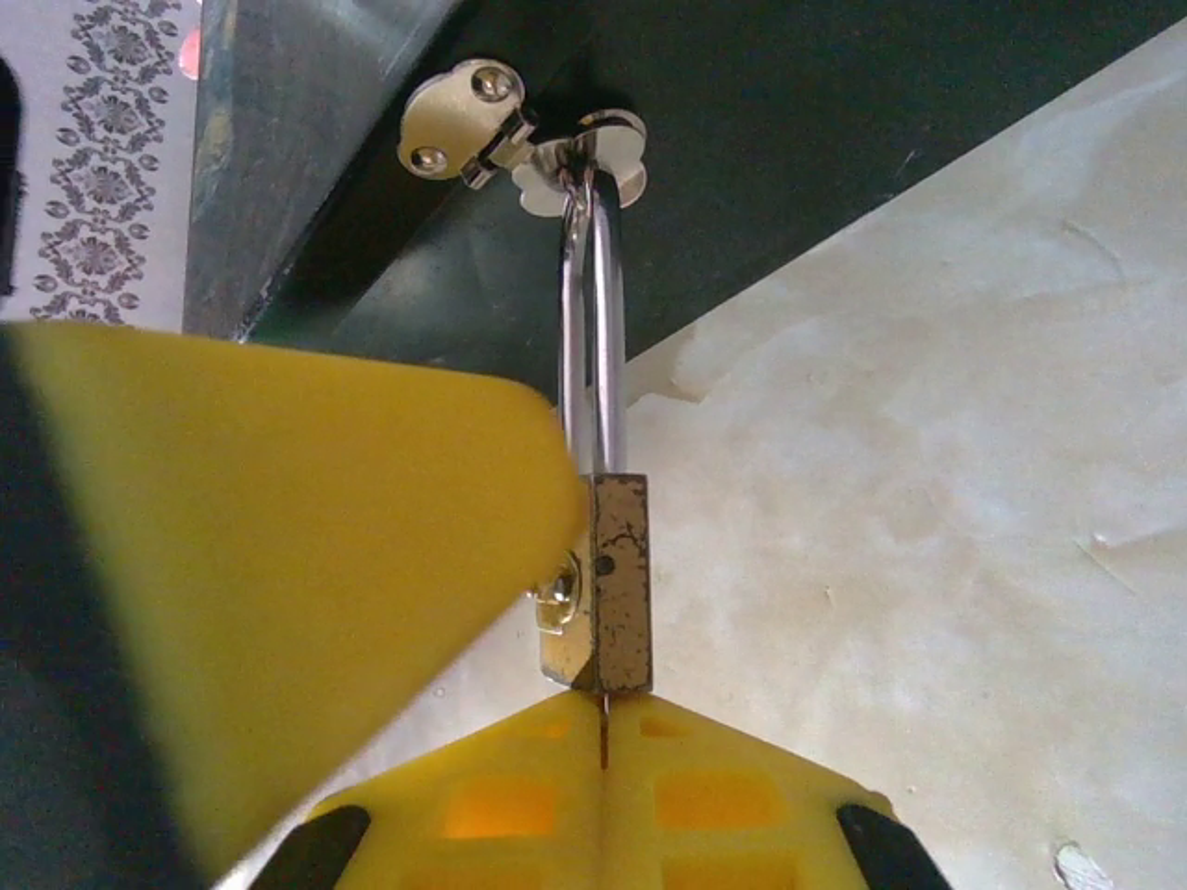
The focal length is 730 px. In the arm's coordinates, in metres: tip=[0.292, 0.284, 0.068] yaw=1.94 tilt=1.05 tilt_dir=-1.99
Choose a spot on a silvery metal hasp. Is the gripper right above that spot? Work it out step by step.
Silvery metal hasp: pixel (594, 156)
Spot straight below the gripper: (847, 693)
Offset right in the picture ≈ 0.003 m
Offset up in the picture ≈ 0.078 m
Picture right, in the arm's axes = (cos(yaw), sin(yaw)) = (cos(1.94), sin(1.94)) = (-0.361, 0.933)
Picture up, in the arm's axes = (-sin(yaw), cos(yaw)) = (-0.933, -0.361)
Move = offset right · picture right + offset up · picture up = 0.003 · (-0.361, 0.933) + 0.078 · (-0.933, -0.361) = (-0.074, -0.025) m
Target = tip + move = (0.292, 0.284) + (-0.074, -0.025) = (0.218, 0.259) m
Length of the move = √((-0.074)² + (-0.025)²) = 0.078 m
Lined up (within 0.02 m)? 0.078 ≥ 0.02, so no
